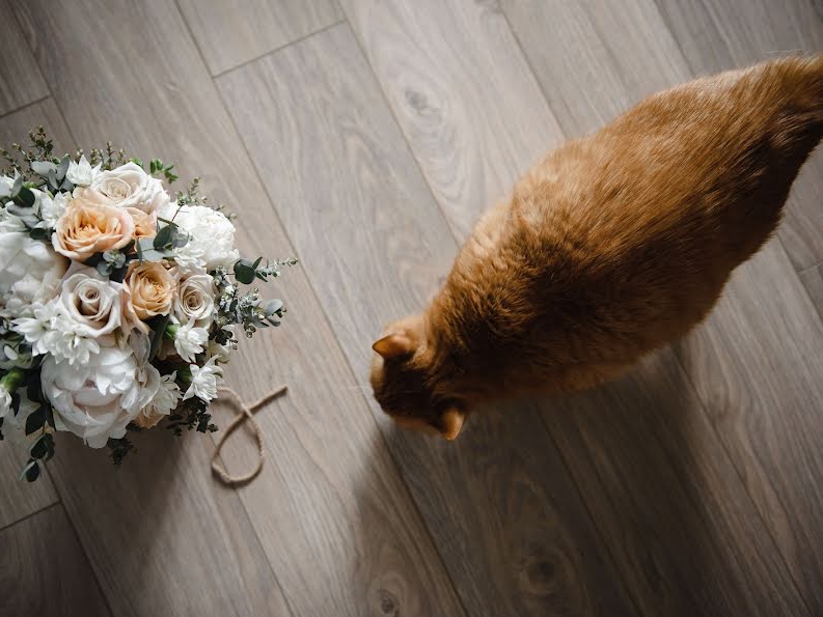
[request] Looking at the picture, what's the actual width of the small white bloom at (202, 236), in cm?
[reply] 7.2 cm
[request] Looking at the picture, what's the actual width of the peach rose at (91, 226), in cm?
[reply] 6.5 cm
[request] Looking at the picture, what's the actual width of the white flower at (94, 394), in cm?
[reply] 8.6 cm
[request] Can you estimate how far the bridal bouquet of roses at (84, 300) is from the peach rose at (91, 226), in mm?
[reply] Looks like 60 mm.
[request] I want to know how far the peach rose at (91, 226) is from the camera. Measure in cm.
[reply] I'd estimate 58.9 cm.
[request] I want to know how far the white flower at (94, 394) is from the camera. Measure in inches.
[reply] 23.3 in.
